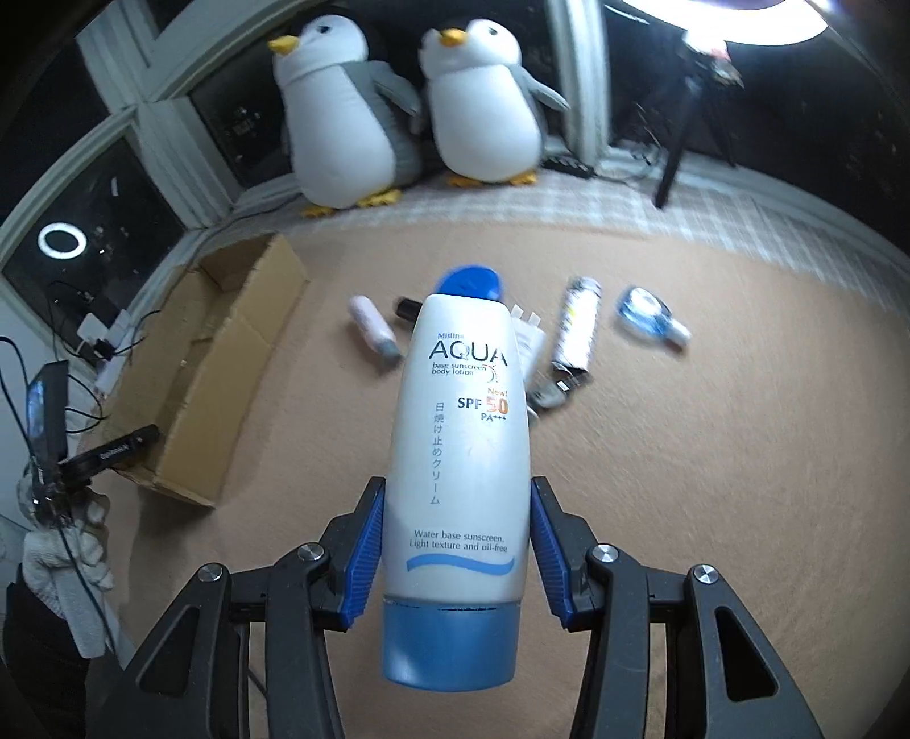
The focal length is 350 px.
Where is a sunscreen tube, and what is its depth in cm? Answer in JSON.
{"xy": [456, 517], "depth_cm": 9.2}
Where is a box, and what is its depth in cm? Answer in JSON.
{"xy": [197, 322], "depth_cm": 33.9}
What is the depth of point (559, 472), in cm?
18.8
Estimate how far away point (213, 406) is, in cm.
21.9
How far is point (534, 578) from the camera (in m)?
0.163
